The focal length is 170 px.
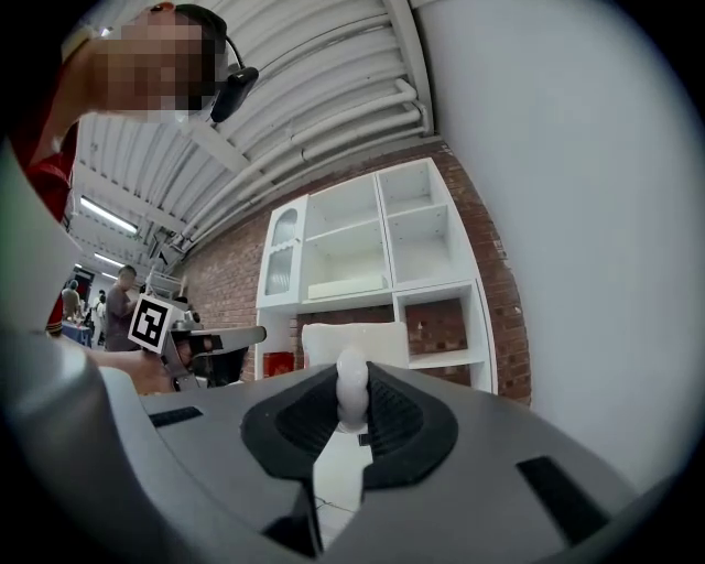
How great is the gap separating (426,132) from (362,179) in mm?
987

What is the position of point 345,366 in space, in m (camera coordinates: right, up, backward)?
(-0.006, -0.057, -0.104)

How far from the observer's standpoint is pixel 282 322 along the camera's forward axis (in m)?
0.95

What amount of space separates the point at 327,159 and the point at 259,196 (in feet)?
2.83

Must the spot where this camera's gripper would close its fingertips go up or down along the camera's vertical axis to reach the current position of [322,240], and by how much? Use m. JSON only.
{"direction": "up", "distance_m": 0.259}

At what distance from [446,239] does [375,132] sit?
1.04 metres

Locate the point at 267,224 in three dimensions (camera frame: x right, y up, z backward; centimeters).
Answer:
(-90.9, 59.8, -156.8)

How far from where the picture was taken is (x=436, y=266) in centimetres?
77.2

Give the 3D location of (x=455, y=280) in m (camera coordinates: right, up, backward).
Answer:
(0.337, 0.003, -0.503)

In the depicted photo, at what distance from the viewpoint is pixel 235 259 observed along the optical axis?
1.64 metres

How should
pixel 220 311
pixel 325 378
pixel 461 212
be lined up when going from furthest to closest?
pixel 220 311 > pixel 461 212 > pixel 325 378

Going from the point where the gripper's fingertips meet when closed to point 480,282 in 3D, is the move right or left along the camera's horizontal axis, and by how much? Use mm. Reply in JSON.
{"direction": "right", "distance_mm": 424}

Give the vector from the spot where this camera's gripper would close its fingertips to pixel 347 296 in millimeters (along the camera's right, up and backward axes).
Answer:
(-19, -7, -532)

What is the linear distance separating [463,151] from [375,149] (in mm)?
740

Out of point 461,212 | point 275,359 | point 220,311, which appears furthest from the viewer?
point 220,311

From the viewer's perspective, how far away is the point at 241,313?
1332 millimetres

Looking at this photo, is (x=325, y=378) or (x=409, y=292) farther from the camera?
(x=409, y=292)

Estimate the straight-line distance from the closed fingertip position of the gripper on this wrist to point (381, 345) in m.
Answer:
0.03

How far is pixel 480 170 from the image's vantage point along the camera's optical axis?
28.53 inches

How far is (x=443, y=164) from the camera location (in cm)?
100.2

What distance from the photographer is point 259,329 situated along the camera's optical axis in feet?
0.72

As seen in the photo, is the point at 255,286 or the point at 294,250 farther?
the point at 255,286

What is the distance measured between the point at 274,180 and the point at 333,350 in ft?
6.17

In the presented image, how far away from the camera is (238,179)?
4.242 ft

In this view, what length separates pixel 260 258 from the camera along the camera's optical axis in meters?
1.44

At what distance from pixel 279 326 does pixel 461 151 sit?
168.5cm

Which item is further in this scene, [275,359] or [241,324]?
[241,324]
